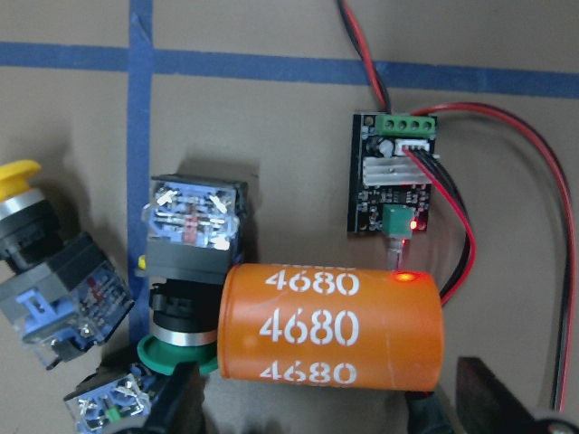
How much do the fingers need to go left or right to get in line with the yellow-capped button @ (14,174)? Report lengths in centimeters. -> Left: 11.6 centimeters
